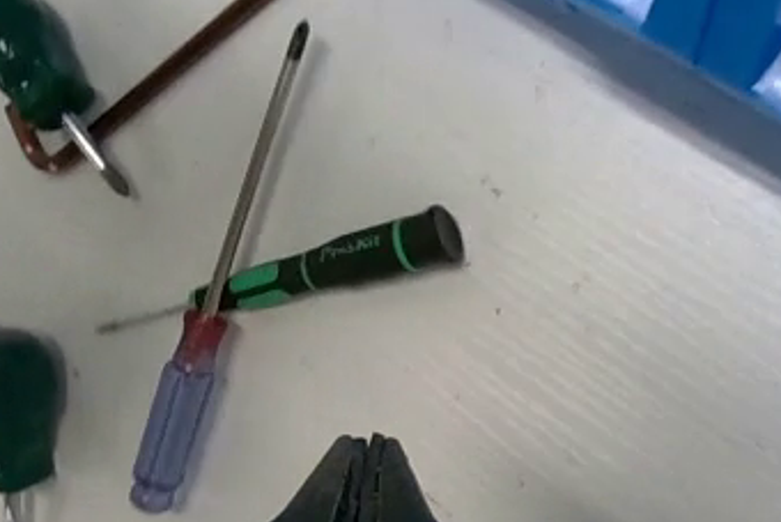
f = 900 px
[request] Which is horizontally closer to the right edge of the image, the crossing blue-handled screwdriver at pixel <184, 389> or the black-green screwdriver at pixel <373, 254>?
[reply] the black-green screwdriver
[request] After a horizontal flip of the image, would the crossing blue-handled screwdriver at pixel <184, 389> sit on the left side of the black-green screwdriver at pixel <373, 254>?
[reply] no
[request] After applying np.flipud to the image, which would appear lower, the black-green screwdriver at pixel <373, 254> or the crossing blue-handled screwdriver at pixel <184, 389>?
[reply] the black-green screwdriver
